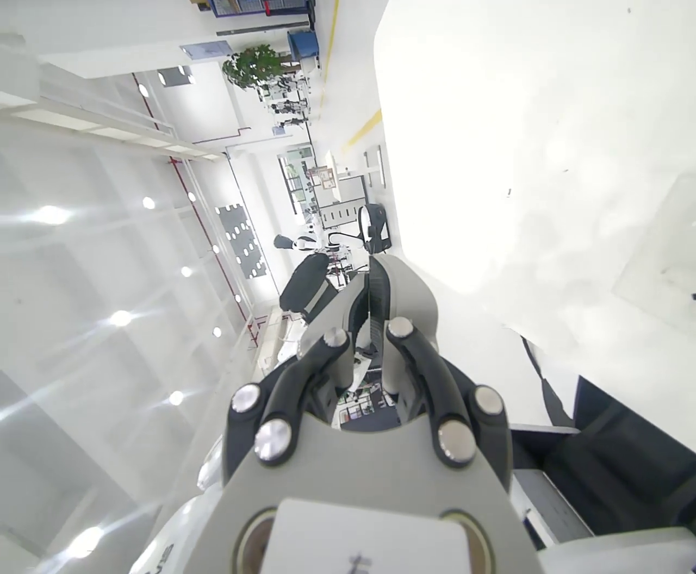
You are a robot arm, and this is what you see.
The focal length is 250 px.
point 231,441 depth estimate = 2.4 in.
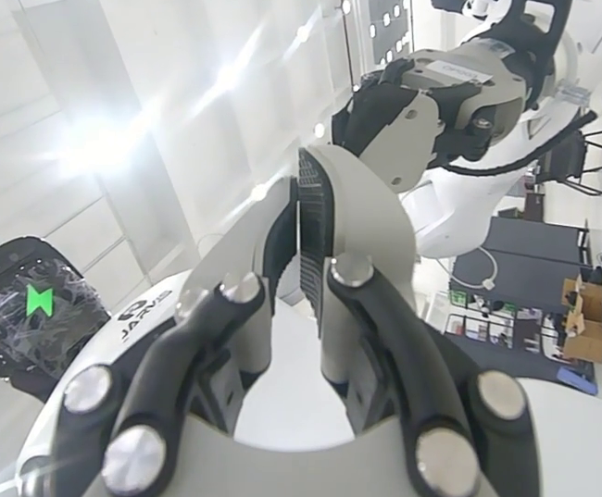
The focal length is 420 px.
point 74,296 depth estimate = 24.0 in.
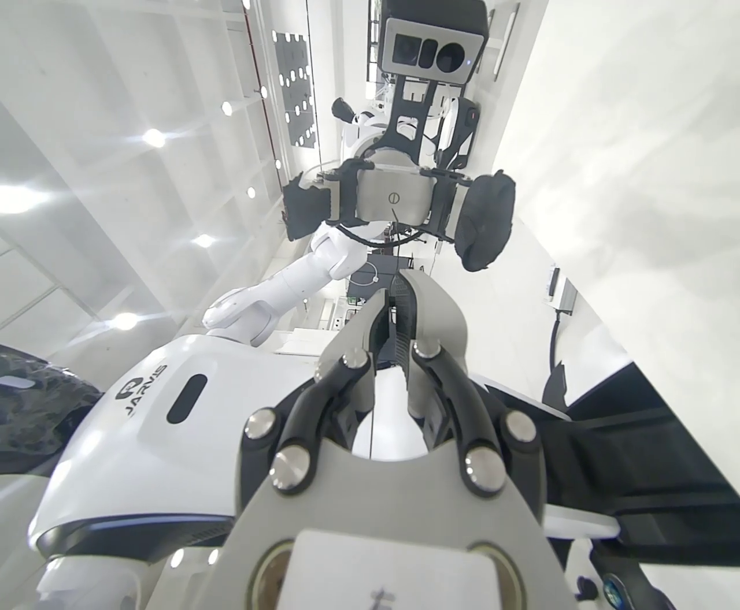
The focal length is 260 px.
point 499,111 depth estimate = 84.6 in.
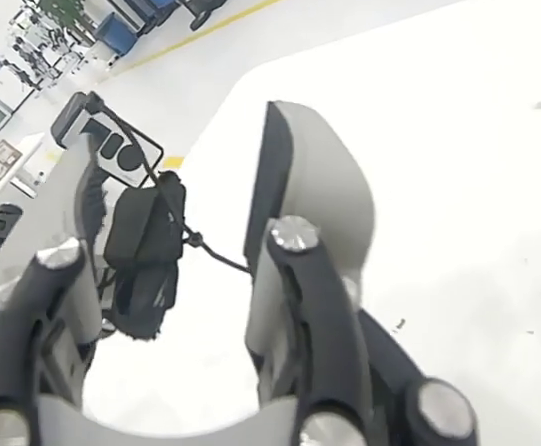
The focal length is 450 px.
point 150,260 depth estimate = 6.1 in.
